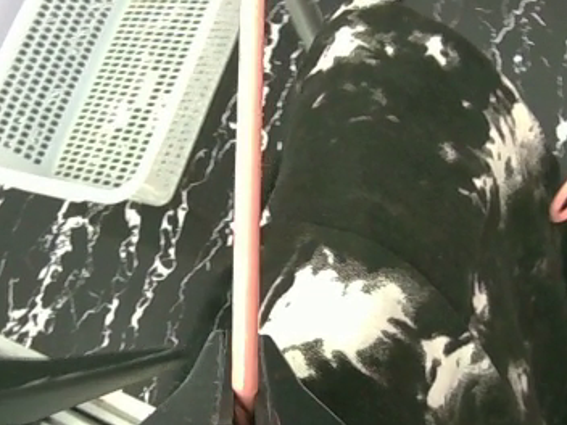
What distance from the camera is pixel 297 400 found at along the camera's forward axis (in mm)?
96

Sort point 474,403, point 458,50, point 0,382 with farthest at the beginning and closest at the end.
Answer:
1. point 458,50
2. point 474,403
3. point 0,382

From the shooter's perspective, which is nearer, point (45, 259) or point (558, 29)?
point (558, 29)

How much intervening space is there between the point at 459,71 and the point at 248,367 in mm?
177

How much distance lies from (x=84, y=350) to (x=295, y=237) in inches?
20.10

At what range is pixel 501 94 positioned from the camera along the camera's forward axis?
0.860 ft

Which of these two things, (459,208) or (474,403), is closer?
(474,403)

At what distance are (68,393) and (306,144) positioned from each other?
4.53 inches

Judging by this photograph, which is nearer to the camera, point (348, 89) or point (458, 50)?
point (348, 89)

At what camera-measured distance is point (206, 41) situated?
0.608 m

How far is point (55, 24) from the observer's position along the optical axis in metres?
0.753

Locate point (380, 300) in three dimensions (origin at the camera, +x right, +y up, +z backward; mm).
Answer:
(28, -26, -185)

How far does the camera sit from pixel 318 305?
0.609 feet

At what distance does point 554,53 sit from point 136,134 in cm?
44.0

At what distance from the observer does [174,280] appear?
2.093 ft

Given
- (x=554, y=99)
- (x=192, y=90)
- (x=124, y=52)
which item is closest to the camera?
(x=554, y=99)

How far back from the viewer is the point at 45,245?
0.721 metres

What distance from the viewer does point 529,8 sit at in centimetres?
61.7

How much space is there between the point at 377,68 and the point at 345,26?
2.7 centimetres

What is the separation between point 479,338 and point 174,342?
0.451 meters

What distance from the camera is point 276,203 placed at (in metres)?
0.221

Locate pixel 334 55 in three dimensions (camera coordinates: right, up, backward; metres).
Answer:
(0.019, 0.059, -0.245)

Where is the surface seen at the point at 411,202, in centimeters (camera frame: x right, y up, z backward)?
(4.2, 0.3, -21.0)
